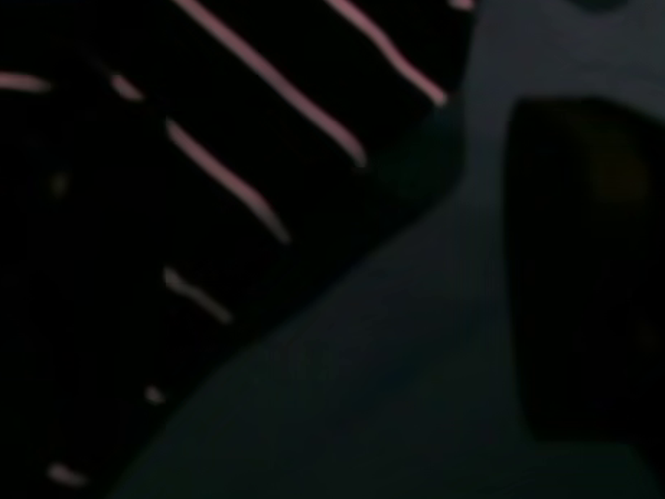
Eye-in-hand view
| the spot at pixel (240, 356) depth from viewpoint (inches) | 8.2 |
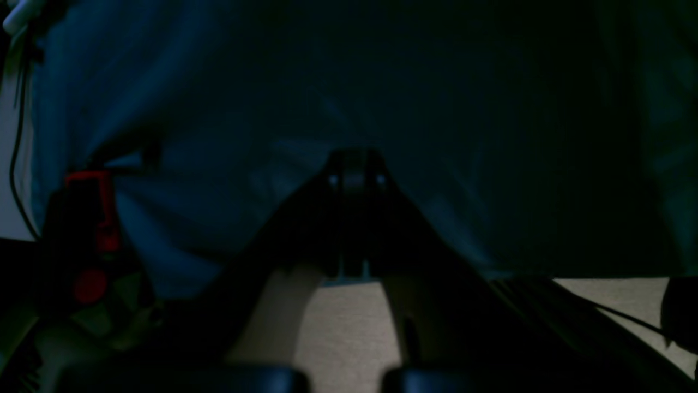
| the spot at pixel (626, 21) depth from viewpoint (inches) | 6.1 |
